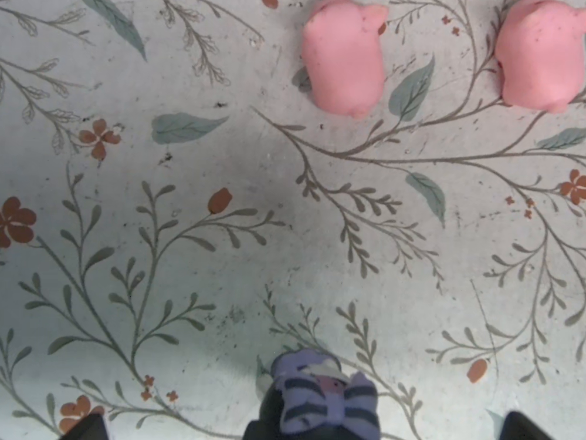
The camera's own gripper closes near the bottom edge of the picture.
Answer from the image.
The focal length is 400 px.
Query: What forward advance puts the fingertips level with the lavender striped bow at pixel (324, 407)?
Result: 1.7 cm
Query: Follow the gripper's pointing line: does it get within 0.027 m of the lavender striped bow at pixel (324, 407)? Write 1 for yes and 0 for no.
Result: 1
